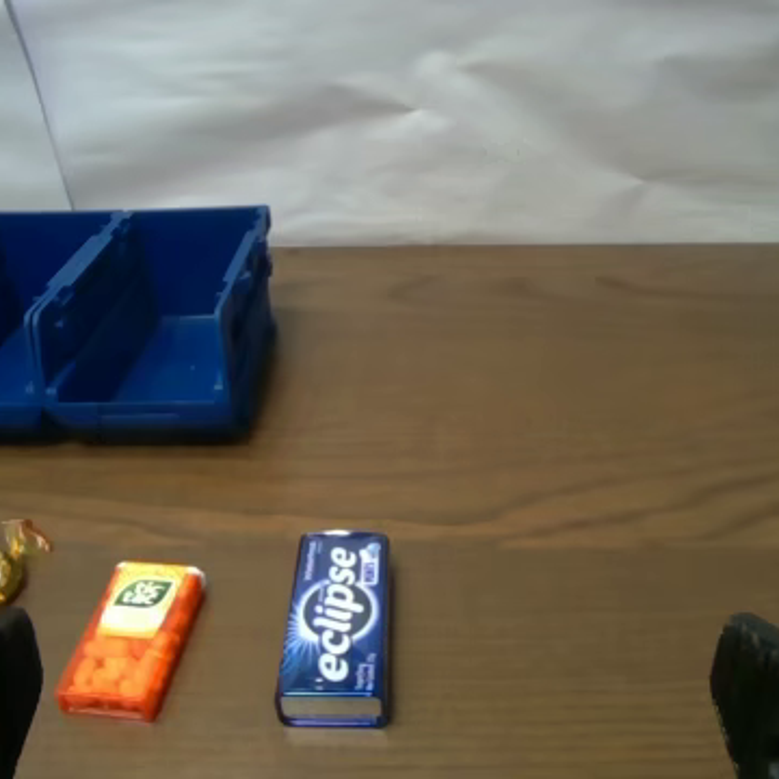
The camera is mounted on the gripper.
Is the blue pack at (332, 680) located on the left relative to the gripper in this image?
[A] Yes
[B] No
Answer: [A]
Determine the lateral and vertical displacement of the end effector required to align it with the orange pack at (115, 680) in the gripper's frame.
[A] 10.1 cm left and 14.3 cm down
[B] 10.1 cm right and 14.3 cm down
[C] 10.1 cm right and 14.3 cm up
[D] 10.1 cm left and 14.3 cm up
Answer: [A]
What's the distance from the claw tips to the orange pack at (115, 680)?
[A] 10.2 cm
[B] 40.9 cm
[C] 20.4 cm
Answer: [C]
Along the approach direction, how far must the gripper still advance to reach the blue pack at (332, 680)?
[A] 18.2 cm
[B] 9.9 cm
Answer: [B]
